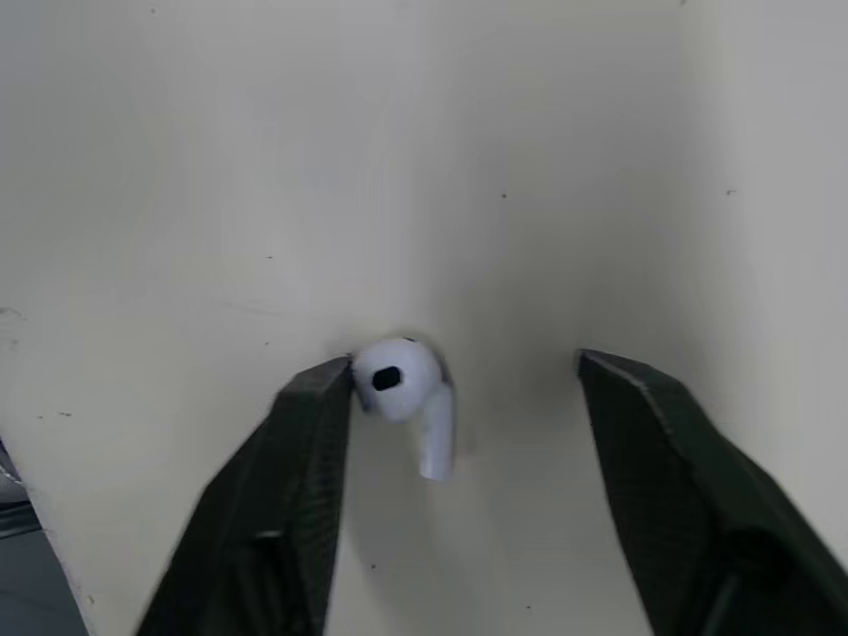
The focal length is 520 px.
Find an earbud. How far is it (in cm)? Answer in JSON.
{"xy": [399, 376], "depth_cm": 9.5}
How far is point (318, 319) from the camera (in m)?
0.098
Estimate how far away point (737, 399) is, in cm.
10.1
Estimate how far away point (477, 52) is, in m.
0.089
